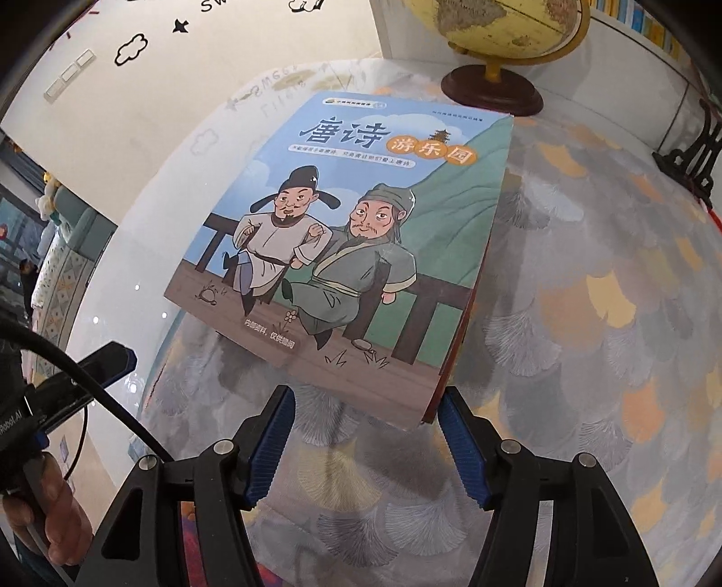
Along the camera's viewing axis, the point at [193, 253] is 14.7 centimetres out.
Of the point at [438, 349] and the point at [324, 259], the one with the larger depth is the point at [324, 259].
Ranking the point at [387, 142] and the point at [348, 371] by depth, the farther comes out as the point at [387, 142].
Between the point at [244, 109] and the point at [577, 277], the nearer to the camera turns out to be the point at [577, 277].
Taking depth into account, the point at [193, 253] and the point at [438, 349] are 15.1 centimetres apart.
